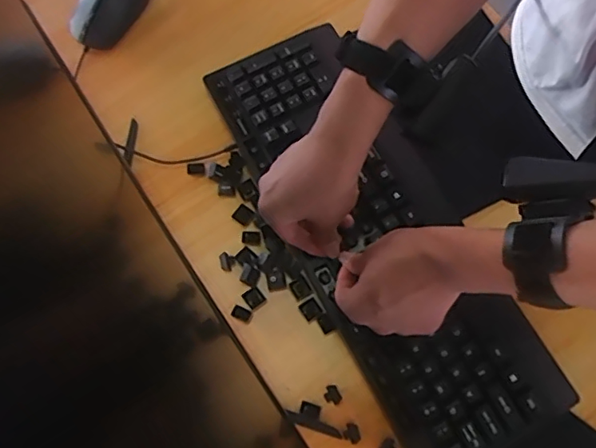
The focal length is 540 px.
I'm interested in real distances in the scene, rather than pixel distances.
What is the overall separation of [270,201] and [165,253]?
0.147m

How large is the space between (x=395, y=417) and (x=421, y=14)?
31.7 cm

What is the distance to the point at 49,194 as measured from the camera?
0.537 m

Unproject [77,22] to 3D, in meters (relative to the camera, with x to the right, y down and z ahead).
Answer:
(-0.242, -0.221, 0.593)

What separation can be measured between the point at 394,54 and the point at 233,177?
0.229 meters

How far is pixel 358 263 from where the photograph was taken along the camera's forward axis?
45.5 cm

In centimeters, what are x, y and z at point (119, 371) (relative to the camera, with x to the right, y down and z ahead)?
(-16.4, 13.6, 50.0)

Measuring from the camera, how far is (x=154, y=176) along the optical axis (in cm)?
55.4

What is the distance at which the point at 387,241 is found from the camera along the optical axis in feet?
1.366

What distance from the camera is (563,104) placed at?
0.474 metres

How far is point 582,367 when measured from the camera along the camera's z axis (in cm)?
49.0

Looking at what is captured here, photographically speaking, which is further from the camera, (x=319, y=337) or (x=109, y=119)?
(x=109, y=119)

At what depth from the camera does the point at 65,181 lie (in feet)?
1.793

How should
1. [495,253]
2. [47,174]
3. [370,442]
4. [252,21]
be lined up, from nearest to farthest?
[495,253], [370,442], [47,174], [252,21]

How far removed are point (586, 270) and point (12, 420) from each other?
46.1 centimetres

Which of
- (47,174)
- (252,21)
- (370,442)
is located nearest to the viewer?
(370,442)

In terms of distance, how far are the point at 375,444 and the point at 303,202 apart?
220 mm

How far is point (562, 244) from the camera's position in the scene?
0.319m

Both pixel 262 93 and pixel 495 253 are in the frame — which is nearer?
pixel 495 253

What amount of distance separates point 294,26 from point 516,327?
388 mm

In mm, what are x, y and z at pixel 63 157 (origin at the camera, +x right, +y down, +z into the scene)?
(-241, -69, 556)

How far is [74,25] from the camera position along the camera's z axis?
595mm

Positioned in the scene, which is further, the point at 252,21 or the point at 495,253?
the point at 252,21
